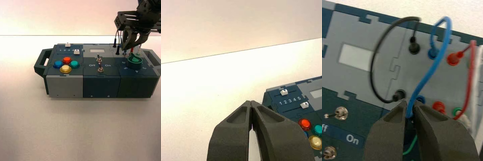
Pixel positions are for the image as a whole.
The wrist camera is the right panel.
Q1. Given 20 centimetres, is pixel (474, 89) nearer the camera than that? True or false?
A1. true

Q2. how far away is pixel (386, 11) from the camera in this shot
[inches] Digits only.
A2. 10.3

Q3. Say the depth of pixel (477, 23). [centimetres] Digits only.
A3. 23.9

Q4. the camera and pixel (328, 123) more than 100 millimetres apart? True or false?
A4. true

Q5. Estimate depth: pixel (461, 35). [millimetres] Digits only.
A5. 159

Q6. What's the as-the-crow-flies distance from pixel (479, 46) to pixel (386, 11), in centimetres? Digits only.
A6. 17.9

